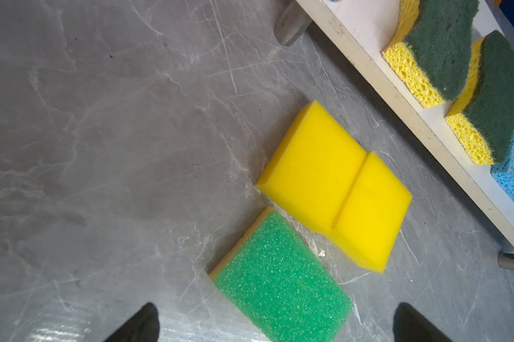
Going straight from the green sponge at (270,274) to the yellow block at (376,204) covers 11.9 cm.
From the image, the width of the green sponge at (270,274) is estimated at 6.8 cm.
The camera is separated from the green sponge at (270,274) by 18.7 cm.
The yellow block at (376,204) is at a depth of 23.1 cm.
